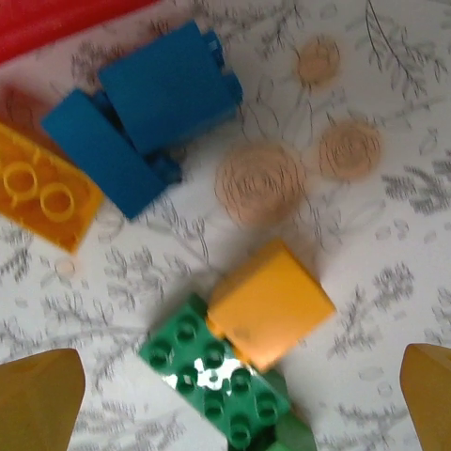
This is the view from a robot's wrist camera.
After turning the picture upside down, would the green brick at (218, 381) end up nearer the bottom edge than the orange-yellow block at (269, 301)?
a: no b: yes
=> a: no
Suppose the gripper picks items starting from the bottom of the frame and working up. Which of the long yellow brick at (15, 173) or the green brick at (218, 381) does it pick first?
a: the green brick b: the long yellow brick
=> a: the green brick
Scanning the photo from left to right, which object comes up first: the long yellow brick at (15, 173) or the green brick at (218, 381)?
a: the long yellow brick b: the green brick
=> a: the long yellow brick
If the long yellow brick at (15, 173) were moved to the other side of the orange-yellow block at (269, 301), which way would it travel in the picture, right or left?
a: left b: right
=> b: right
